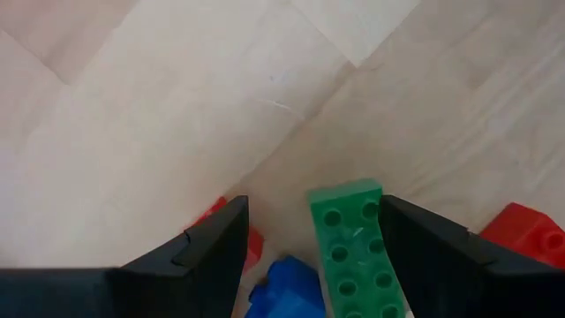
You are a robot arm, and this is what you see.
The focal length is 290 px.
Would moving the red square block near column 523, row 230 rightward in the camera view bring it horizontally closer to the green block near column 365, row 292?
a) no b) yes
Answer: a
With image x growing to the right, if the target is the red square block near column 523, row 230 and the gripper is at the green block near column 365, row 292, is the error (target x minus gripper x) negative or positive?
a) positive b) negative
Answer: a
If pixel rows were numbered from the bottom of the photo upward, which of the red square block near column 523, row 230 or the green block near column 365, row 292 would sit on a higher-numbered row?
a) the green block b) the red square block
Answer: b
